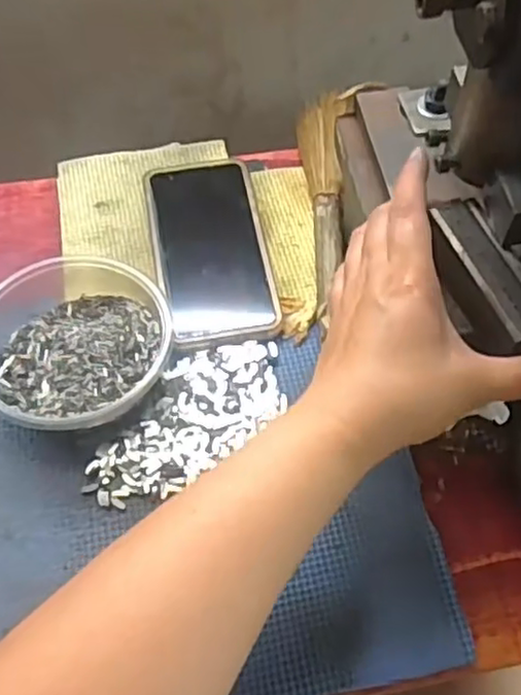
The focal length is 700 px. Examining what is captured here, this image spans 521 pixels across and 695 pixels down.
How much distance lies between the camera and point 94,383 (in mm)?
413

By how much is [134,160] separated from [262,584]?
371 mm

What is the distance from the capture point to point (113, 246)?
50.3cm

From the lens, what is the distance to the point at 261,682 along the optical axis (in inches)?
13.52

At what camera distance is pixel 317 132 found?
0.545 meters

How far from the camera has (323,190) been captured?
20.19 inches

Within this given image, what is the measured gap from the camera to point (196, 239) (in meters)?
0.491

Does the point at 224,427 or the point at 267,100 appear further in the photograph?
the point at 267,100

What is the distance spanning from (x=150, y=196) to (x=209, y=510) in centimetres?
29.6

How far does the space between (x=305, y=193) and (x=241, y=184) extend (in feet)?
0.162

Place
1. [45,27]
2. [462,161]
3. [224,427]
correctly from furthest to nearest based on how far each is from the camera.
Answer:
[45,27], [224,427], [462,161]

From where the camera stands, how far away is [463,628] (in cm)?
35.9

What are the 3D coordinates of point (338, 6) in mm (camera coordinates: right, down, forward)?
(69, -297, 617)

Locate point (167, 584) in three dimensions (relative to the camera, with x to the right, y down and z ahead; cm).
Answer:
(-3.6, 9.2, 26.9)

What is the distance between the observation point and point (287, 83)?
68.0 cm

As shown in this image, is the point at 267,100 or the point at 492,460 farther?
the point at 267,100

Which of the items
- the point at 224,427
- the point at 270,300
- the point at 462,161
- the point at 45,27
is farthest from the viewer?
the point at 45,27

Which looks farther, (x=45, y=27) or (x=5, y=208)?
(x=45, y=27)

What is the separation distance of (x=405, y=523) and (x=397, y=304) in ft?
0.462

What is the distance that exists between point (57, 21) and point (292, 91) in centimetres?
22.3

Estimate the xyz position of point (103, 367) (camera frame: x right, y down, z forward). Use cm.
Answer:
(-9.3, 1.2, 41.7)

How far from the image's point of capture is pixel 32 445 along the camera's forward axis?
0.420m
